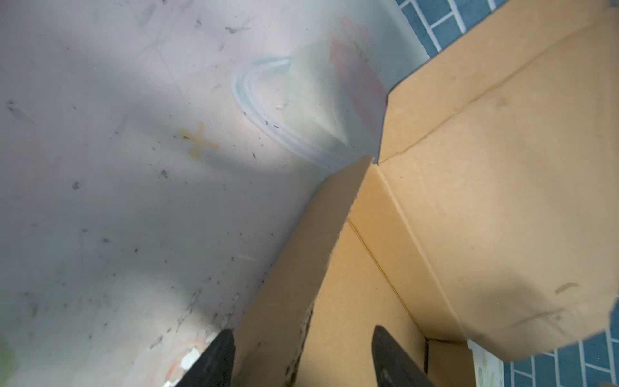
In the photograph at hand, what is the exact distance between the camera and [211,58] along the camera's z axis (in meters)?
0.155

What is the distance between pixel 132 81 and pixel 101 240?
8.6 centimetres

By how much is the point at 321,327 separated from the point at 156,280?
0.422 ft

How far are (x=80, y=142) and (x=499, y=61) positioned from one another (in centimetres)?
22.2

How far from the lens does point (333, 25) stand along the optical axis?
240mm

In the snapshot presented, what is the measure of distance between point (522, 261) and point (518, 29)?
0.166 m

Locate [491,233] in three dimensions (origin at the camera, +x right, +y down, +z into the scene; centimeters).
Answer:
(15.7, 1.7, 17.8)

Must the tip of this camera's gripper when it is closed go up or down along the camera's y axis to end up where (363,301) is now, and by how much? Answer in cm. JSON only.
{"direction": "down", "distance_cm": 3.5}

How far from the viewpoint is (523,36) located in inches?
4.24

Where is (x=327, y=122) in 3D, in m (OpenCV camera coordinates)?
(0.027, -0.085, 0.222)

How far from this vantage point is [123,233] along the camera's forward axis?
0.118 m

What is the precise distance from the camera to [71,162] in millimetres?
108

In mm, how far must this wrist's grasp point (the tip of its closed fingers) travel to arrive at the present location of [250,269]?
76

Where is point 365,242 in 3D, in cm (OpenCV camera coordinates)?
(6.8, 3.0, 22.8)

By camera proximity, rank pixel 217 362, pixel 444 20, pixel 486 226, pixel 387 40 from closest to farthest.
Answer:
pixel 217 362 < pixel 486 226 < pixel 387 40 < pixel 444 20

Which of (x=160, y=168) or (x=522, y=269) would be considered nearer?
(x=160, y=168)

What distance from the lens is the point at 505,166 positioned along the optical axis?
14.6 centimetres

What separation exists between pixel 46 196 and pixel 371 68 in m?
0.324

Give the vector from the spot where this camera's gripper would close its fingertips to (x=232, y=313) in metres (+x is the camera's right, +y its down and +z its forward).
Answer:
(-0.046, 0.014, 0.055)

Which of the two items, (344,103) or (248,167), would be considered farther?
(344,103)

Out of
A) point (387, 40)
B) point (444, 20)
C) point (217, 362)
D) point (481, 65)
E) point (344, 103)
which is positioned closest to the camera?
point (217, 362)

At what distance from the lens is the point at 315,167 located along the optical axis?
0.207 m

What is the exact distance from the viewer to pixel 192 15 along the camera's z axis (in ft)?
0.490

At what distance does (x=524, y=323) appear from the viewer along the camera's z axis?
0.221m

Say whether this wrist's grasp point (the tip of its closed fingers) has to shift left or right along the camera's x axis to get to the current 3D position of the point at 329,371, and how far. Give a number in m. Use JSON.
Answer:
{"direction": "right", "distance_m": 0.025}

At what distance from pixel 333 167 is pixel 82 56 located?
0.185m

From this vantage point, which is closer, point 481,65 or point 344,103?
point 481,65
